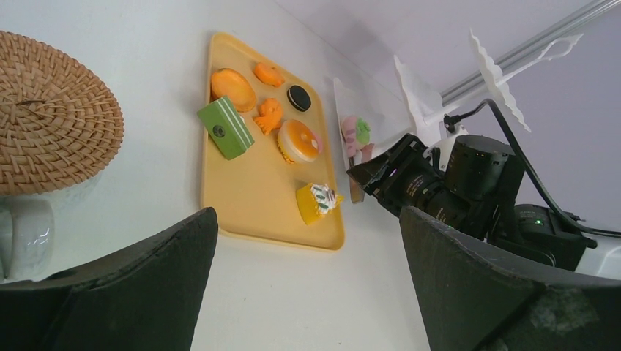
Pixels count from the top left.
To spot the woven coaster at (61, 116) near the end of an edge-to-edge sweep of the photo, should the sweep begin at the left or right edge? Format: JSON

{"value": "right"}

Which side edge of the image, right or left, would the woven coaster at (61, 116) reach first if pushed sideways along the shortest route out? Format: JSON

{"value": "left"}

